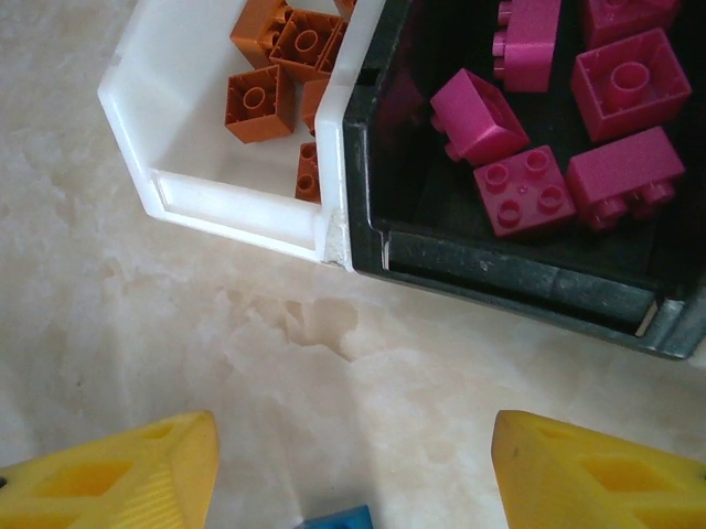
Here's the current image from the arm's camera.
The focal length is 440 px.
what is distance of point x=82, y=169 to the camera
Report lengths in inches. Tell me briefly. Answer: Estimated at 11.8in.
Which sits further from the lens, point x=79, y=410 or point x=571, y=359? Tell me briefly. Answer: The more distant is point x=79, y=410.
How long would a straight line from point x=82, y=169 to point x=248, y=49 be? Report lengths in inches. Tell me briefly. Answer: Roughly 6.1in.
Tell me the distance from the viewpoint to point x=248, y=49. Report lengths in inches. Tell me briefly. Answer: Its depth is about 9.3in.
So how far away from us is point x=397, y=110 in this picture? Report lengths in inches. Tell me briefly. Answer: It's 6.1in away.
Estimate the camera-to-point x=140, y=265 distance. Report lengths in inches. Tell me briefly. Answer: 10.2in from the camera.
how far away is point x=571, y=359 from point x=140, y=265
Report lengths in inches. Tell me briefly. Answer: Looks like 9.3in.
